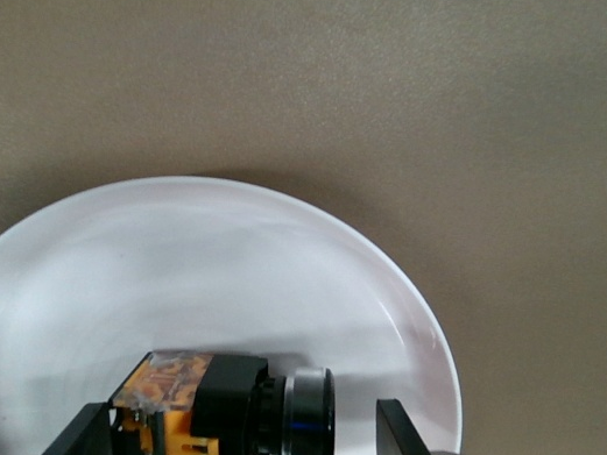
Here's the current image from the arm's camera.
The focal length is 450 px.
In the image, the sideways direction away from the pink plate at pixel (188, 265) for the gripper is right.
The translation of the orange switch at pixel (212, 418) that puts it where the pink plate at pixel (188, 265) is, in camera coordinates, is 1.1 cm left, 4.3 cm up and 2.3 cm forward.
